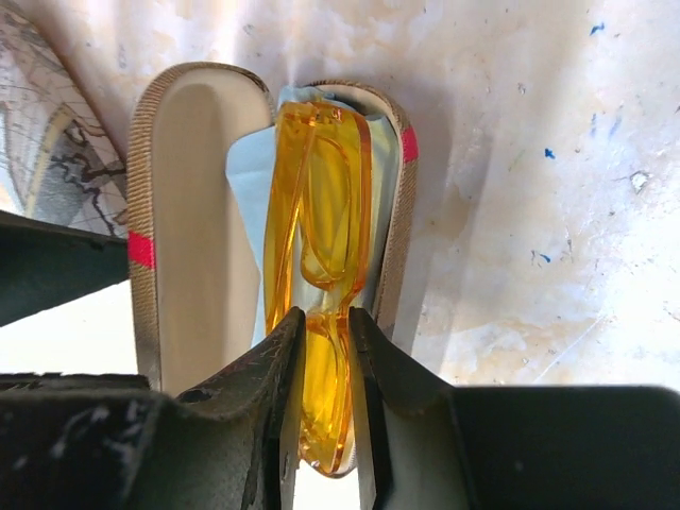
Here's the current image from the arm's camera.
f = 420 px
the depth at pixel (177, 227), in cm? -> around 13.4 cm
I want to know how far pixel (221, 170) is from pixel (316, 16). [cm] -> around 6.6 cm
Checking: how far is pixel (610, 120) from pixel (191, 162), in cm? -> around 12.8 cm
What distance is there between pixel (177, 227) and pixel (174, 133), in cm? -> around 2.9 cm
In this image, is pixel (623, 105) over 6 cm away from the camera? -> yes
